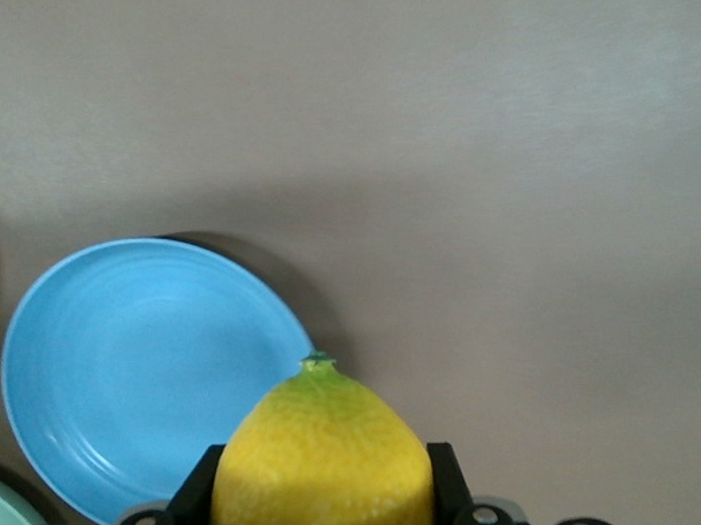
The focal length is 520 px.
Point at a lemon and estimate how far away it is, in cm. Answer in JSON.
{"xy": [324, 489], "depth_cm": 12.1}
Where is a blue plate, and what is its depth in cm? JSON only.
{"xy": [144, 345], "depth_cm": 32.0}
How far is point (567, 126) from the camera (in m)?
0.28
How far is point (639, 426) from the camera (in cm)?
31.4
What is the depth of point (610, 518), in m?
0.33
